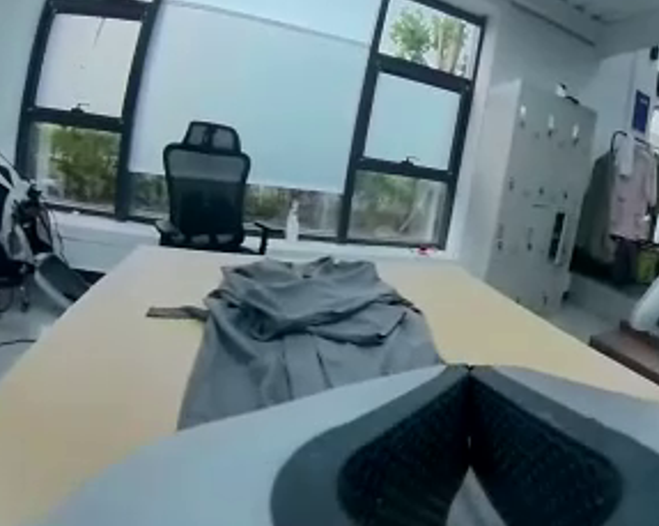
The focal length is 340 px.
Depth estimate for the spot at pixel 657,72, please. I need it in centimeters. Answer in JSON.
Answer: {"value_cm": 236}
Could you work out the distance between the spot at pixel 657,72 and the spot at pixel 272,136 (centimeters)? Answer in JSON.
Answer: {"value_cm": 429}
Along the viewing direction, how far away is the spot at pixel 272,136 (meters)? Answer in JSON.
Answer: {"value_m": 2.57}
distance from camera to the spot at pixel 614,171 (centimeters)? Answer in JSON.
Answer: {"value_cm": 241}
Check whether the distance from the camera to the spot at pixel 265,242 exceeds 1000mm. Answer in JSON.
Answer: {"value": true}
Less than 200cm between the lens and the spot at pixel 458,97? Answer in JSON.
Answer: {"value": false}
